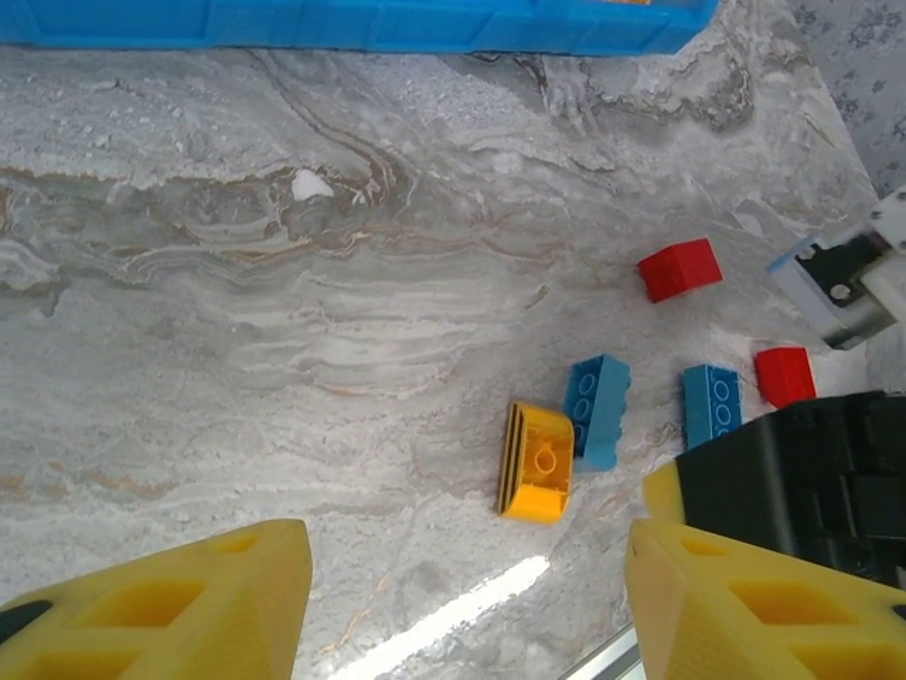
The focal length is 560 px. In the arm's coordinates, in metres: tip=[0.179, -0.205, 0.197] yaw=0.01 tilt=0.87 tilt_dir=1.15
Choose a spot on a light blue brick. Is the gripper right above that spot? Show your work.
Light blue brick: at (709, 386)
Going straight down, the gripper lands at: (287, 533)
Gap right in the image ≈ 0.258 m
Gap up in the image ≈ 0.091 m
Image right, in the arm's axes = (cos(yaw), sin(yaw)) = (cos(0.01), sin(0.01)) = (1.000, 0.010)
Image up, in the arm's axes = (-sin(yaw), cos(yaw)) = (-0.010, 1.000)
Move = gap right · image right + gap up · image up = 0.258 · (1.000, 0.010) + 0.091 · (-0.010, 1.000) = (0.257, 0.094) m
New position = tip + move = (0.179, -0.205) + (0.257, 0.094) = (0.436, -0.111) m
Distance to move = √(0.257² + 0.094²) = 0.274 m
Lined up (within 0.02 m)? 0.274 ≥ 0.02, so no
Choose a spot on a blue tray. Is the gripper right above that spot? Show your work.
Blue tray: at (568, 27)
Going straight down, the gripper lands at: (287, 533)
Gap right in the image ≈ 0.133 m
Gap up in the image ≈ 0.303 m
Image right, in the arm's axes = (cos(yaw), sin(yaw)) = (cos(0.01), sin(0.01)) = (1.000, 0.010)
Image up, in the arm's axes = (-sin(yaw), cos(yaw)) = (-0.010, 1.000)
Move = gap right · image right + gap up · image up = 0.133 · (1.000, 0.010) + 0.303 · (-0.010, 1.000) = (0.130, 0.304) m
New position = tip + move = (0.179, -0.205) + (0.130, 0.304) = (0.309, 0.099) m
Distance to move = √(0.130² + 0.304²) = 0.331 m
Lined up (within 0.02 m)? 0.331 ≥ 0.02, so no
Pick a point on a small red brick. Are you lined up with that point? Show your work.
Small red brick: at (681, 268)
Going straight down, the gripper lands at: (287, 533)
Gap right in the image ≈ 0.229 m
Gap up in the image ≈ 0.164 m
Image right, in the arm's axes = (cos(yaw), sin(yaw)) = (cos(0.01), sin(0.01)) = (1.000, 0.010)
Image up, in the arm's axes = (-sin(yaw), cos(yaw)) = (-0.010, 1.000)
Move = gap right · image right + gap up · image up = 0.229 · (1.000, 0.010) + 0.164 · (-0.010, 1.000) = (0.227, 0.166) m
New position = tip + move = (0.179, -0.205) + (0.227, 0.166) = (0.406, -0.039) m
Distance to move = √(0.227² + 0.166²) = 0.281 m
Lined up (within 0.02 m)? 0.281 ≥ 0.02, so no
